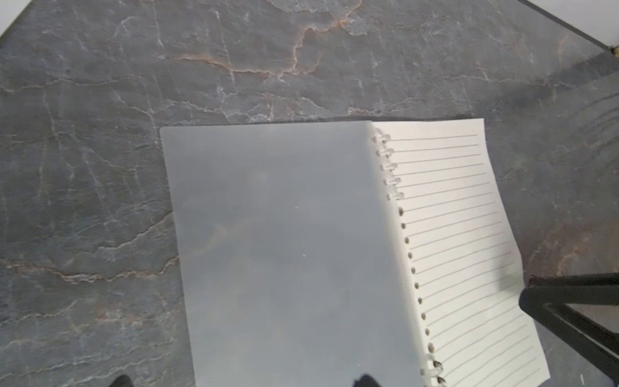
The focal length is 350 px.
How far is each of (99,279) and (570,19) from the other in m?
0.697

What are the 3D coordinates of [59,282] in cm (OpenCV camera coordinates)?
(-10.6, 3.6, 13.2)

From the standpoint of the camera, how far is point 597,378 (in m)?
0.387

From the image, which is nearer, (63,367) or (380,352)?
(63,367)

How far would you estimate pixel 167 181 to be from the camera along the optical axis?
168 millimetres

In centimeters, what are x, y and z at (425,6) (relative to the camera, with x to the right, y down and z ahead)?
(10.2, -16.0, 34.3)

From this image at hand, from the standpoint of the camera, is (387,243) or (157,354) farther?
(387,243)

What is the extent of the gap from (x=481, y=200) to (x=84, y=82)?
12.31 inches

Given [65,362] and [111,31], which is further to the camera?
[111,31]

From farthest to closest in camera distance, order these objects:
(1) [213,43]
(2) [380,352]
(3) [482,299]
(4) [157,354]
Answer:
(3) [482,299]
(2) [380,352]
(1) [213,43]
(4) [157,354]

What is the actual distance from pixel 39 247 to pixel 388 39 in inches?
11.07

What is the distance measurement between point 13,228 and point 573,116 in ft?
1.863

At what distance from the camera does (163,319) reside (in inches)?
6.12

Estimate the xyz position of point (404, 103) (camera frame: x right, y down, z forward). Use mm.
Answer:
(72, -67, 296)

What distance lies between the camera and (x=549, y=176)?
0.415 meters

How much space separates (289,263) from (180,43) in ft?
0.437

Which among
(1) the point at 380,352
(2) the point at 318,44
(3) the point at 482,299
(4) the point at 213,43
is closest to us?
(4) the point at 213,43

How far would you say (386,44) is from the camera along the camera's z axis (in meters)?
0.298

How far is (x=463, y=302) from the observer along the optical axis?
287mm

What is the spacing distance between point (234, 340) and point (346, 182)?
0.119 metres

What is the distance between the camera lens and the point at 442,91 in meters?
0.330

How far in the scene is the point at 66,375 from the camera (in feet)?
0.421

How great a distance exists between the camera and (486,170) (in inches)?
13.61
